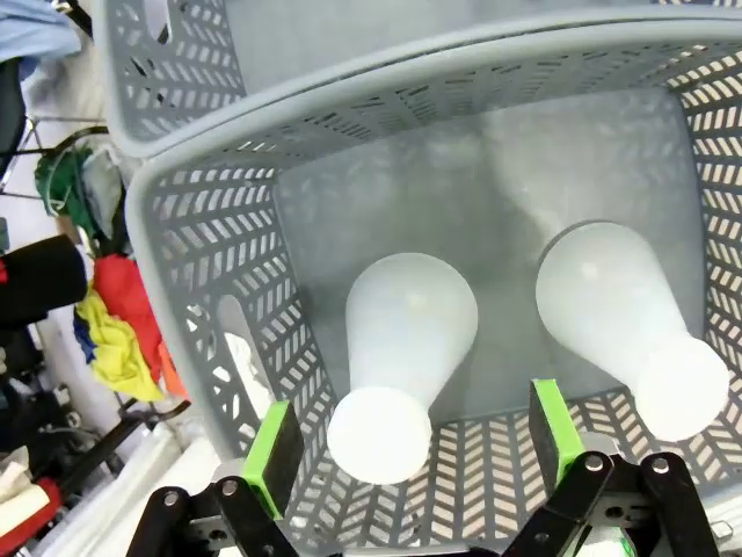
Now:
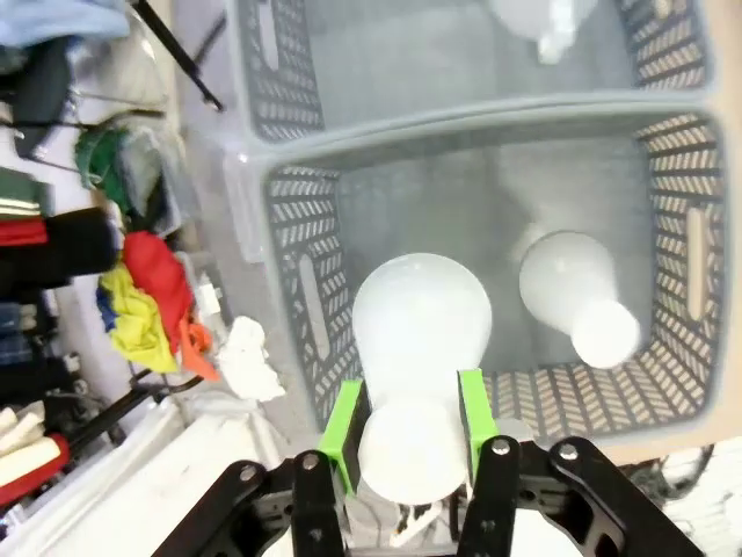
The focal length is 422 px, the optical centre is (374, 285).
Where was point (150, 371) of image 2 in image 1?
[136, 400]
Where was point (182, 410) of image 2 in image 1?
[176, 435]
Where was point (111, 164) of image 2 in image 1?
[73, 187]
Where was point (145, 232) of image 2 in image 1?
[115, 255]
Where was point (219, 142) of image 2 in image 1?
hidden
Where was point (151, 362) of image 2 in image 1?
[135, 391]
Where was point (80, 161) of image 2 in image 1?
[41, 188]
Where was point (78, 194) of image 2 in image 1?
[44, 222]
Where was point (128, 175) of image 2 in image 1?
[91, 197]
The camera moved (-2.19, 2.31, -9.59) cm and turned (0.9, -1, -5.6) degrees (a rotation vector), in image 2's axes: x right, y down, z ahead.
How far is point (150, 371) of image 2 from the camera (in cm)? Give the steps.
Same point in image 1: (136, 400)
Lens distortion: too large to triangulate
Depth by eye ≈ 160.5 cm
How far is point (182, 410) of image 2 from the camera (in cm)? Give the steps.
Same point in image 1: (176, 435)
Lens distortion: too large to triangulate
Depth by eye ≈ 167.6 cm
